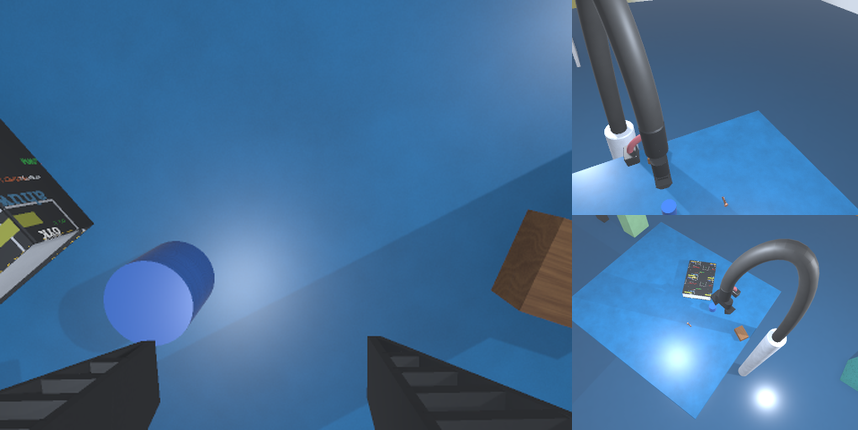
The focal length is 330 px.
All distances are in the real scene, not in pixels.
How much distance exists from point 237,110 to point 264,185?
3.5 centimetres

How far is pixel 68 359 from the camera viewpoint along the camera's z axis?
0.574 ft

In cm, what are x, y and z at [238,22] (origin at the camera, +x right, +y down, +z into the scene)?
(-2.0, -8.1, 14.2)

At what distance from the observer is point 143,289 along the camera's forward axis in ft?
0.432

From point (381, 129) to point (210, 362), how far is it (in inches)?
5.55

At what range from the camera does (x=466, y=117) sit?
0.142 meters

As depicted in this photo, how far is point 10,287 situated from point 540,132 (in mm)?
255

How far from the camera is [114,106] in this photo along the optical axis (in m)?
0.151

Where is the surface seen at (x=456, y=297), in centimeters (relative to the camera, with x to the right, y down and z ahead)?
(8.2, 3.9, 15.6)

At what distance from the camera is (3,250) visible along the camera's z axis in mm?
128

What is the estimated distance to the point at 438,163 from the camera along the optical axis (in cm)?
14.6

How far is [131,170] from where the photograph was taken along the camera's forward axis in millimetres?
156

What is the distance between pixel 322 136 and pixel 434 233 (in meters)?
0.069

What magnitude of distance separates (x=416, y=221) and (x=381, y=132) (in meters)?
0.044

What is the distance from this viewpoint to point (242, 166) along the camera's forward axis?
0.500ft

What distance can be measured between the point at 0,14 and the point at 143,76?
0.066 meters

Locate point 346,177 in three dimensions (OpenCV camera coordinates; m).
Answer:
(0.027, -0.017, 0.150)

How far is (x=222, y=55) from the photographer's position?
14.5 centimetres
